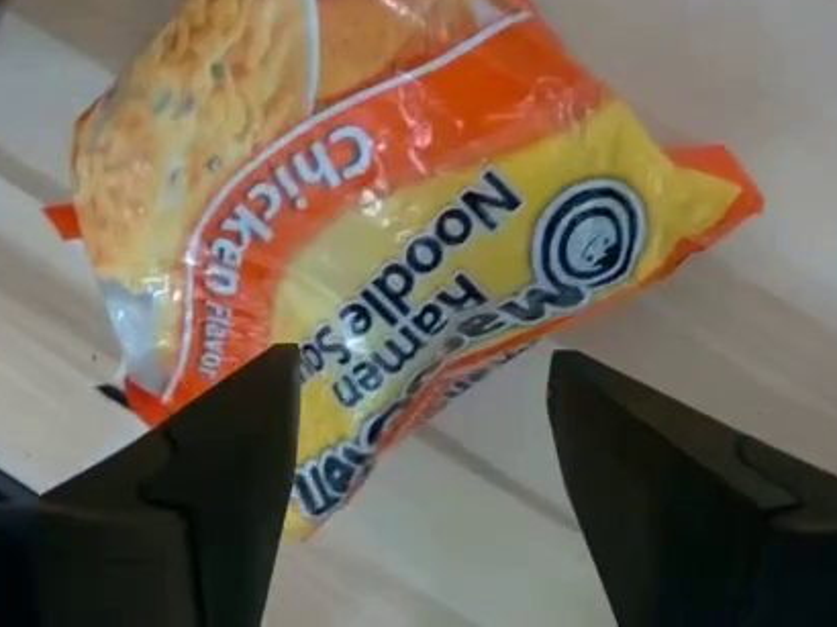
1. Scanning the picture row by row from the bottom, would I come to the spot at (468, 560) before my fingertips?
yes
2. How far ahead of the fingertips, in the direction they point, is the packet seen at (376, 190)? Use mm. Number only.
15
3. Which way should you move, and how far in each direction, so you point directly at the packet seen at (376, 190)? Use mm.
9 left, then 28 up
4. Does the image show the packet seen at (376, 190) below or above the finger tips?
above
